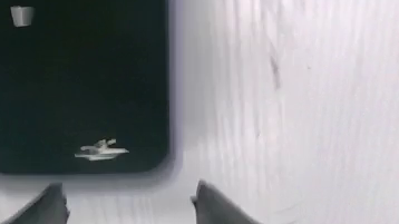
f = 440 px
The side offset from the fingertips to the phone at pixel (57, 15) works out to 0.9 in to the left.
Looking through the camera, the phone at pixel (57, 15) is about 5.2 in away.
